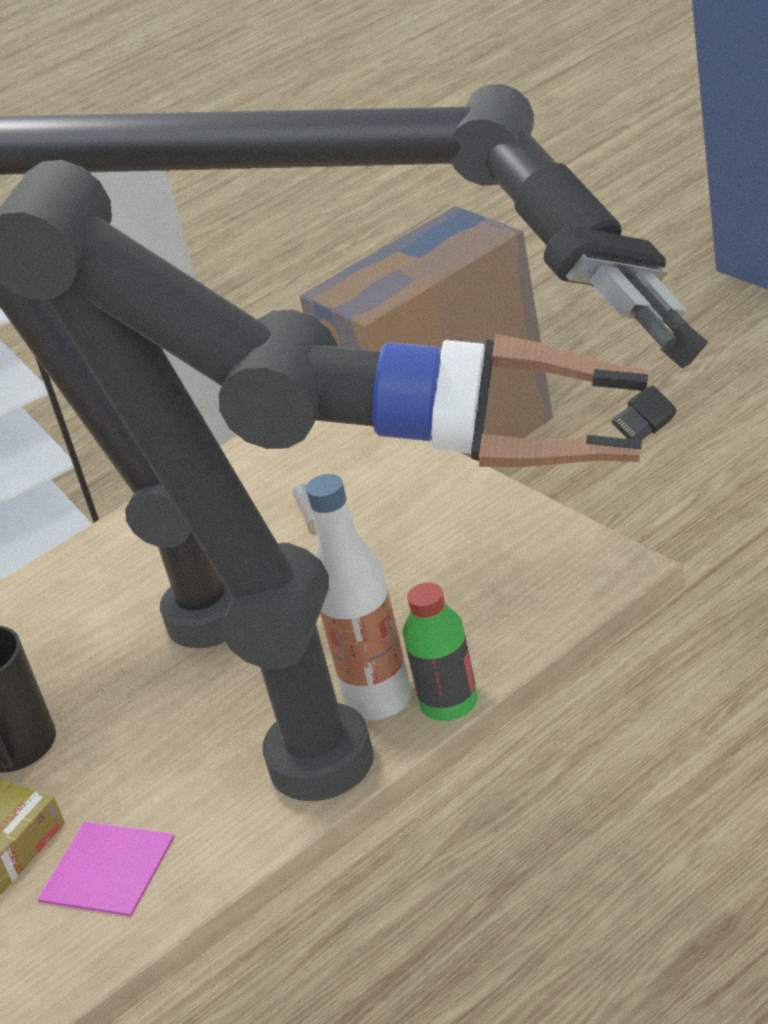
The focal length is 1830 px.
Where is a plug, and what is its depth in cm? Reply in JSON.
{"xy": [644, 414], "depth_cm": 124.0}
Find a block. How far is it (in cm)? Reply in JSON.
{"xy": [685, 346], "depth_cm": 139.5}
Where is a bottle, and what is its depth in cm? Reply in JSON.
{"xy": [438, 655], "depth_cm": 150.9}
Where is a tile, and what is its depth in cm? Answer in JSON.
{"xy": [106, 868], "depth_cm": 148.3}
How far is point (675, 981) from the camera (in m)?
2.31
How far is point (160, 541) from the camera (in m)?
1.62
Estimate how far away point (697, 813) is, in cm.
252.4
